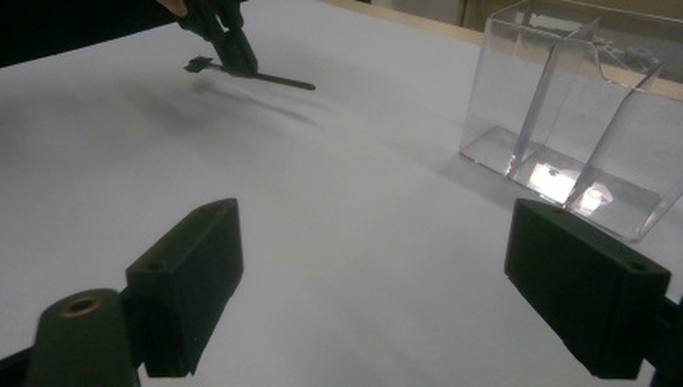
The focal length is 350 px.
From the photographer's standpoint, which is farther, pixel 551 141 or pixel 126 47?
pixel 126 47

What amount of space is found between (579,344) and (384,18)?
55.8 centimetres

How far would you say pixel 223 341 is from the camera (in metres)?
0.176

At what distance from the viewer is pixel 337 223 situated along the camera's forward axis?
0.228 metres

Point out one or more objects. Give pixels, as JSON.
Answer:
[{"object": "clear box", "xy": [564, 113]}]

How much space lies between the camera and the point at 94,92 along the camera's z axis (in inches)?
14.58

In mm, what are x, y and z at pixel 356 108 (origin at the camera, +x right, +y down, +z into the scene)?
(15, -79, 328)

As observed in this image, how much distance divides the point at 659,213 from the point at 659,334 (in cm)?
16.6

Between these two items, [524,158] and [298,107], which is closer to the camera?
[524,158]

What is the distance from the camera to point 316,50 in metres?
0.426

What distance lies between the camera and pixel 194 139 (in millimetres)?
304

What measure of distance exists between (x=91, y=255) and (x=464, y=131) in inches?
10.44

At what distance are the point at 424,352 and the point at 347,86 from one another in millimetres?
271

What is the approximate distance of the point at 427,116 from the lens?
31.4 centimetres

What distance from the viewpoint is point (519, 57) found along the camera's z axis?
20.2cm

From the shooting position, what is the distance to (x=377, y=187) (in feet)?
0.822

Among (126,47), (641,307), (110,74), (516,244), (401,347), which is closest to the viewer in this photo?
(641,307)

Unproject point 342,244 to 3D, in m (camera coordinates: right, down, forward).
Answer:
(0.001, 0.031, 0.216)
